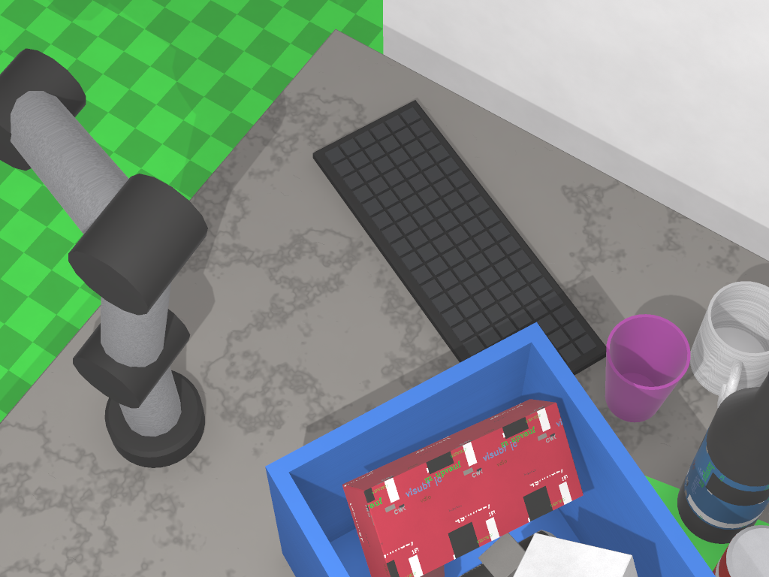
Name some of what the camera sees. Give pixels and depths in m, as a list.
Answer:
- keyboard (450, 240): 1.553 m
- mug (739, 330): 1.515 m

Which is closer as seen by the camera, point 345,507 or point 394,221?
point 345,507

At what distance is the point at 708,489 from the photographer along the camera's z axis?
1.328 meters

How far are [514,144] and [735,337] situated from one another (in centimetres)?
31.6

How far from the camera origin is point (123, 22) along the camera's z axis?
2.495 m

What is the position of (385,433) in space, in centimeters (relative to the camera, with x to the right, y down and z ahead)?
(0.1, 12.1, 125.8)

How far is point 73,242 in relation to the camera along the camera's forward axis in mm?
2296

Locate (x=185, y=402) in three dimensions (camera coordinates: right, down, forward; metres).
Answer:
(-0.190, 0.109, 1.445)

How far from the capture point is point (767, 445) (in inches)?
48.46

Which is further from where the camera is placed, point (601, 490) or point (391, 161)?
point (391, 161)

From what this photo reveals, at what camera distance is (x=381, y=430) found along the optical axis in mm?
1248

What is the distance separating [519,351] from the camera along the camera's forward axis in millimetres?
1270

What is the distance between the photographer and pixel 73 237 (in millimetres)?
2300

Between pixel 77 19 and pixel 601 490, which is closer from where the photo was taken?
pixel 601 490

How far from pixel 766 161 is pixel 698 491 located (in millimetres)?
438

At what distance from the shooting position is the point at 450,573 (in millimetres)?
1397

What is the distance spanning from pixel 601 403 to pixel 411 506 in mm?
363

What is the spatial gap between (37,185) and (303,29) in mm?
506
